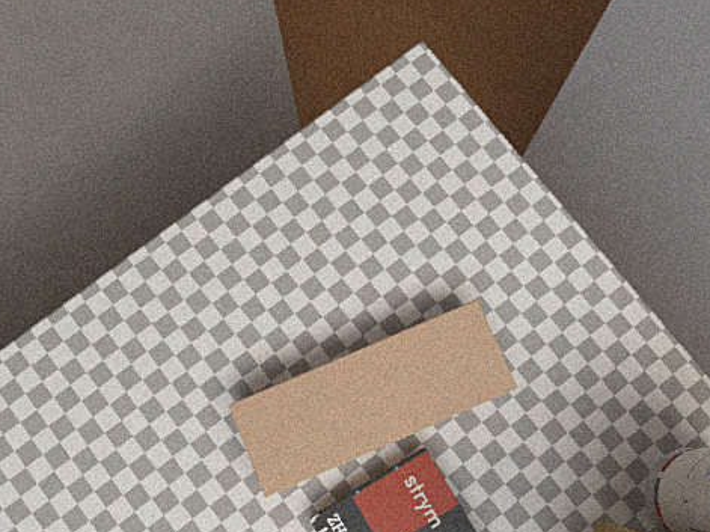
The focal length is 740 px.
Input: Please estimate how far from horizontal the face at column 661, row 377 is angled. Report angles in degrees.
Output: 0°
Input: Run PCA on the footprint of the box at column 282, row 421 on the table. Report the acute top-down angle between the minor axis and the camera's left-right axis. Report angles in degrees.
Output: 70°
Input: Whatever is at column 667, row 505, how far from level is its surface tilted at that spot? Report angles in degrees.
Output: 90°
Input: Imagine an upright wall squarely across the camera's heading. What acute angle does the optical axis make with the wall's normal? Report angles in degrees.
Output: 77°
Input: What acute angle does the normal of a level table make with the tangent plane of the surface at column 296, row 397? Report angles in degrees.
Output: 90°
